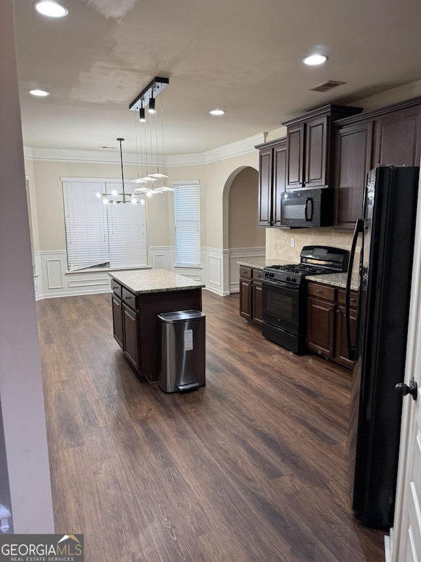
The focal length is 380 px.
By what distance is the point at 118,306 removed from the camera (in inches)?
165

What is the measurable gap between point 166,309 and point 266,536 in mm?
2122

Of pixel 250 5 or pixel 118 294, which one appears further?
pixel 118 294

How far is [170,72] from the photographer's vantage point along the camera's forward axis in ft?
10.6

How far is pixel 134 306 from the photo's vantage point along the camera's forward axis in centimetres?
359

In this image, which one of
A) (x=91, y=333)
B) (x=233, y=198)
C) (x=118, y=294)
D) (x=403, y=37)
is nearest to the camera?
(x=403, y=37)

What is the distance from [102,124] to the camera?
16.9 ft

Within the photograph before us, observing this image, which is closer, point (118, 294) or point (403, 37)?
point (403, 37)

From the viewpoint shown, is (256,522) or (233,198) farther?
(233,198)

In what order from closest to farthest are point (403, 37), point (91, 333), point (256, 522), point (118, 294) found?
1. point (256, 522)
2. point (403, 37)
3. point (118, 294)
4. point (91, 333)

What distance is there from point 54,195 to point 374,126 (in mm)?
5813

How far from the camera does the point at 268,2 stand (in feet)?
7.11

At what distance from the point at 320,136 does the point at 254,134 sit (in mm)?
1928

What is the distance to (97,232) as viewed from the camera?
7703 mm

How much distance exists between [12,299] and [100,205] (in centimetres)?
721

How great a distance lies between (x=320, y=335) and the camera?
4.04m

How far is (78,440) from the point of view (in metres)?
2.73

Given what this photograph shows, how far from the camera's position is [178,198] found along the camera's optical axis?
8094 millimetres

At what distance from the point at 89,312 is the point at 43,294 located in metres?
1.65

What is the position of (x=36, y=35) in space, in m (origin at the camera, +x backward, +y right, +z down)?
(-2.53, -1.16, -1.63)

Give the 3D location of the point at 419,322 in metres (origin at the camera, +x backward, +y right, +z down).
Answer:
(-1.40, 0.77, 0.15)

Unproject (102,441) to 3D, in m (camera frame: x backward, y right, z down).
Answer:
(-2.71, -0.77, 1.14)

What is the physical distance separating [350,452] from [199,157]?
6.63 m
